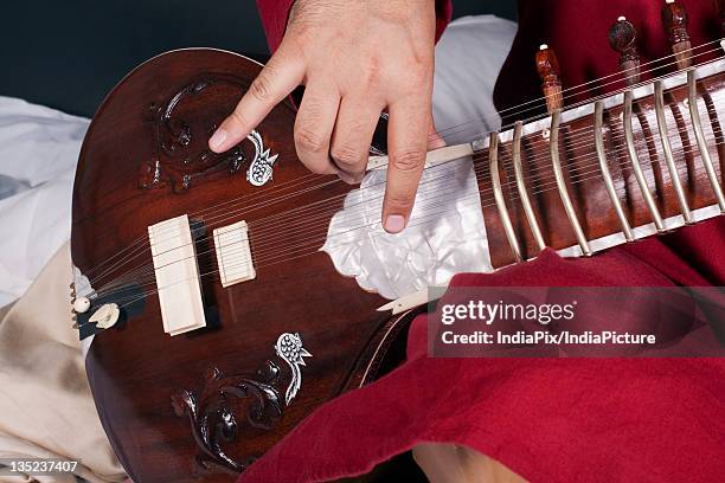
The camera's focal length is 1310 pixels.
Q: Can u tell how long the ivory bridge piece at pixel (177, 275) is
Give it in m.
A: around 0.096 m
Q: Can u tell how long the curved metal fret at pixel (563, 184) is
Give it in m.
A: around 0.103 m
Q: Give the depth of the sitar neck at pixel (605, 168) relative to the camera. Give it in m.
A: around 0.908 m
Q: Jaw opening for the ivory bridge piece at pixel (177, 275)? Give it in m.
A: around 0.035 m
